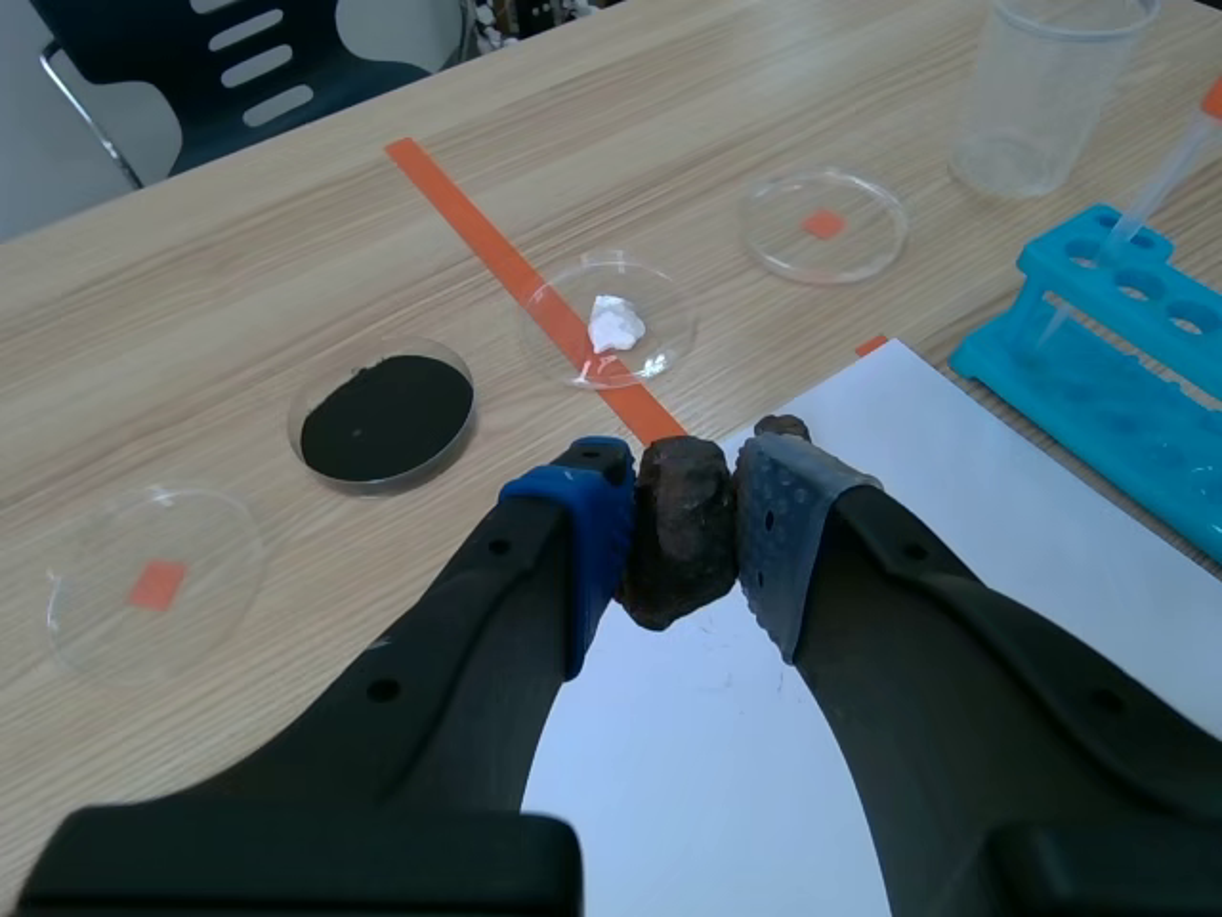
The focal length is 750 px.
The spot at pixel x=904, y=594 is 0.19m above the table.
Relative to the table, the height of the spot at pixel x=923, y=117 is 0.00m.
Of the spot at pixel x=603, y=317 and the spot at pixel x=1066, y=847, the spot at pixel x=1066, y=847 is higher.
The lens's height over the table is 0.28m.
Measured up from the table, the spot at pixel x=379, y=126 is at 0.00m.
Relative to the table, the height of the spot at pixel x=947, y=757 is 0.18m.
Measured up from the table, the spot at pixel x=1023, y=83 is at 0.07m.
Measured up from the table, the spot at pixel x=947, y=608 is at 0.19m.
